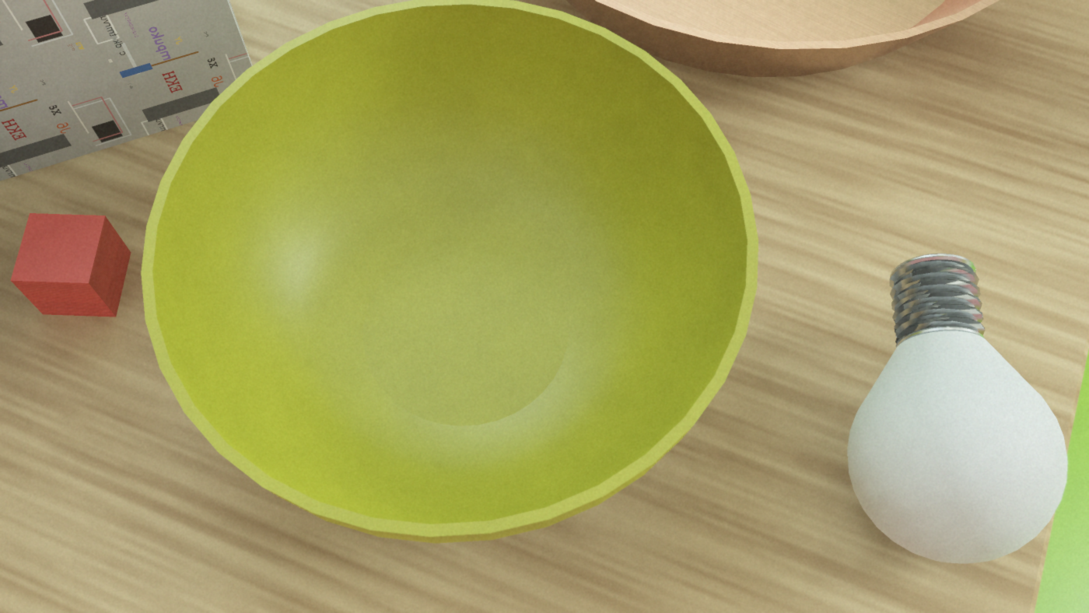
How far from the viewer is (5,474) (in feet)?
1.090

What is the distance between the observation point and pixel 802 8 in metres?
0.409

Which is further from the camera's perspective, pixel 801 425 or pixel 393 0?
pixel 393 0

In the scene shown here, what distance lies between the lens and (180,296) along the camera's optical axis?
0.997ft

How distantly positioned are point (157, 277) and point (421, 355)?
88 millimetres

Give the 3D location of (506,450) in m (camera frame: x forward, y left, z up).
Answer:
(0.329, 0.011, -0.044)

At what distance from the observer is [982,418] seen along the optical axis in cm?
28.0

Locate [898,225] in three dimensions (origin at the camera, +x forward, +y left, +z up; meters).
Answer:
(0.372, -0.122, 0.028)

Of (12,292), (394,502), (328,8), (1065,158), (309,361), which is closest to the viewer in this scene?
(394,502)

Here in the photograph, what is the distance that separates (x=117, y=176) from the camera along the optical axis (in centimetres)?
38.0

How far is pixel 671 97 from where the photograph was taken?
0.320 meters

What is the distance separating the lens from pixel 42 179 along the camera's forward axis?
14.93 inches

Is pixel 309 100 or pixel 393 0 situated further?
pixel 393 0

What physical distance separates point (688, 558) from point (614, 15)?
18.0cm

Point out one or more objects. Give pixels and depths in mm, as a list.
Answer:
- cube (71, 264): 337 mm
- bowl (450, 268): 360 mm

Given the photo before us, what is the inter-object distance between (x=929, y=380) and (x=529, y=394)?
11.9 cm

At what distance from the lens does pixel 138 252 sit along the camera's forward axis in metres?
0.367

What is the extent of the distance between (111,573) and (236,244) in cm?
10.4
